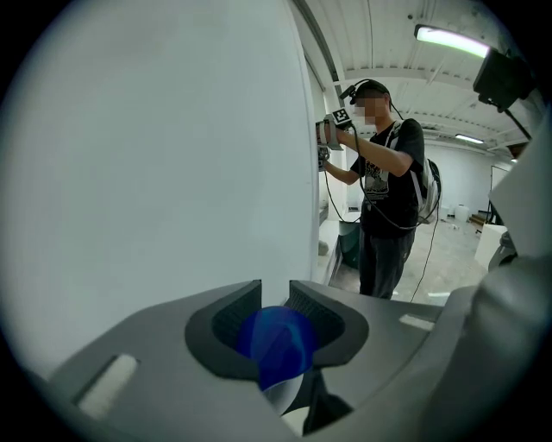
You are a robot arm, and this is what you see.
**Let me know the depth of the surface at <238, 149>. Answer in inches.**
Close to 6.2 in.

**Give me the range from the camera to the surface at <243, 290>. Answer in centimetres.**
It's 9.2 cm away.

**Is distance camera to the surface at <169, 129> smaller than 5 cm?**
No.

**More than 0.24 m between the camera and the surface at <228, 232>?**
No.

